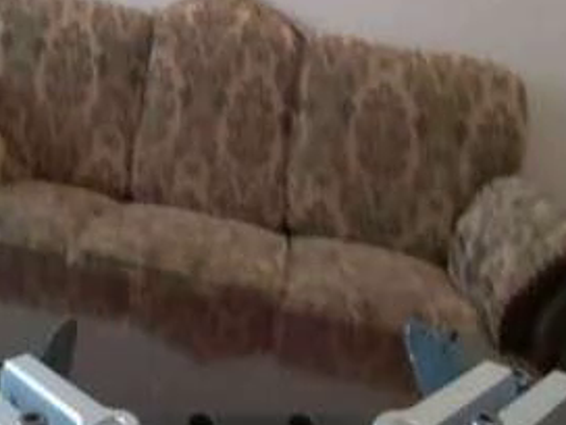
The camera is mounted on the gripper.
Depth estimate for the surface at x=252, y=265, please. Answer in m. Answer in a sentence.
The image puts the surface at x=252, y=265 at a depth of 1.80 m.

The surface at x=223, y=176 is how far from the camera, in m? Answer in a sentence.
The depth of the surface at x=223, y=176 is 2.29 m.

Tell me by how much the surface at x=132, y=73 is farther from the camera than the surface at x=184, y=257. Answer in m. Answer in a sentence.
The surface at x=132, y=73 sits deeper in the scene than the surface at x=184, y=257, by 0.58 m.

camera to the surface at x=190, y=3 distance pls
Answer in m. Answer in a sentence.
The camera is separated from the surface at x=190, y=3 by 2.39 m.

